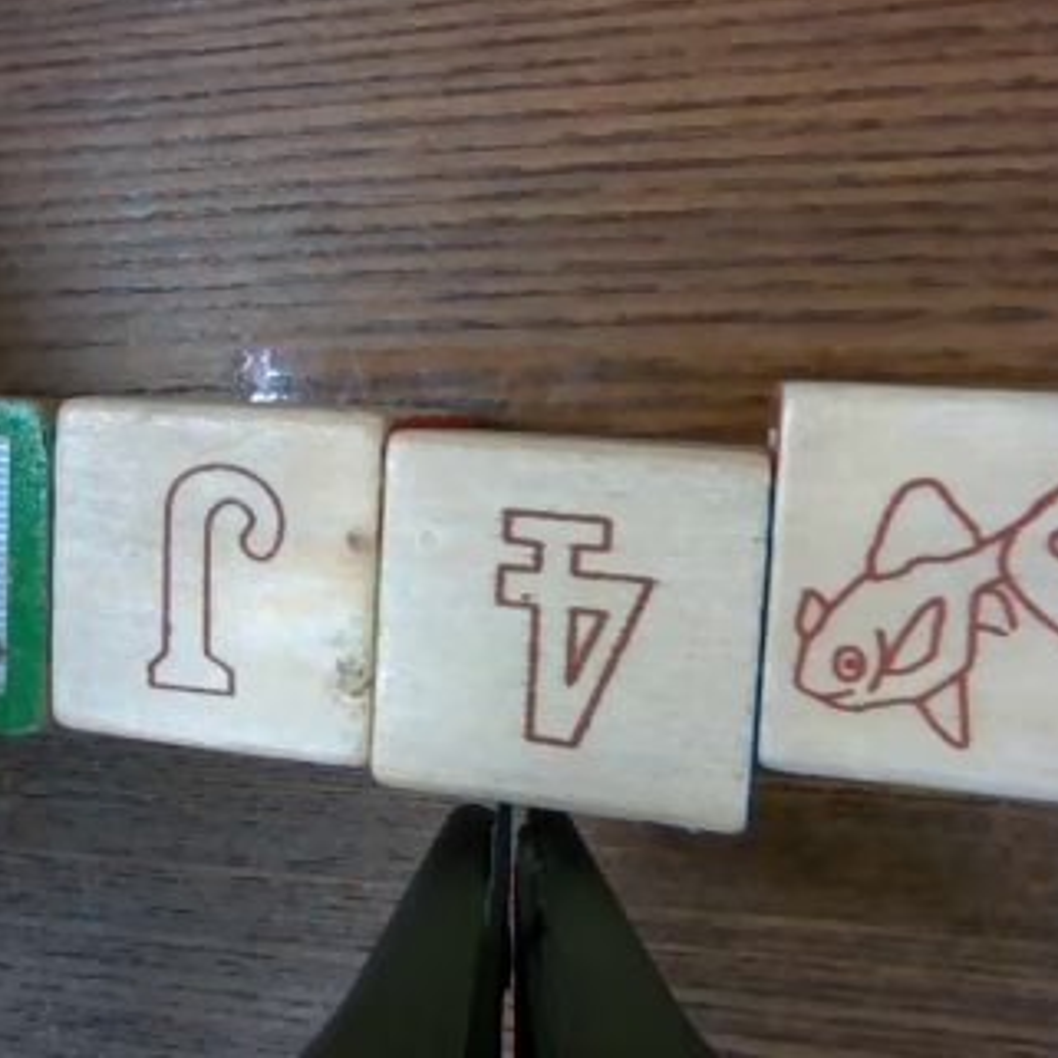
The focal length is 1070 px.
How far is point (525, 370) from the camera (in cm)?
11.2
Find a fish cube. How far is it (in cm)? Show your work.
Pixel: (1000, 519)
Endpoints: (982, 793), (1006, 395)
Size in pixels = √((1006 - 982)² + (793 - 395)²) = 399 px
Physical size ≈ 2.9 cm
Depth = focal length · physical size / size in pixels = 1070 · 2.9 / 399 = 7.8 cm
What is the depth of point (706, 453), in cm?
8.0
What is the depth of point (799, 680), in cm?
7.9
